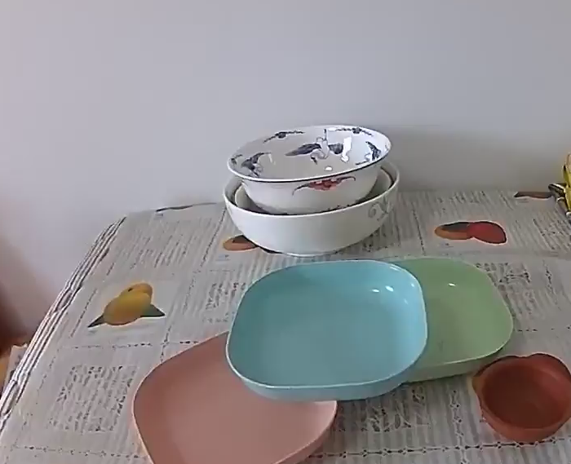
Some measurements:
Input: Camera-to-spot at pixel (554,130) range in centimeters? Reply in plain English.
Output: The depth is 62 cm.
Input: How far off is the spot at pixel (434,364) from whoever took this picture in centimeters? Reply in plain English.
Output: Looks like 35 cm.
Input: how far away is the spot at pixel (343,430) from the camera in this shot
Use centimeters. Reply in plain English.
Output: About 34 cm from the camera.
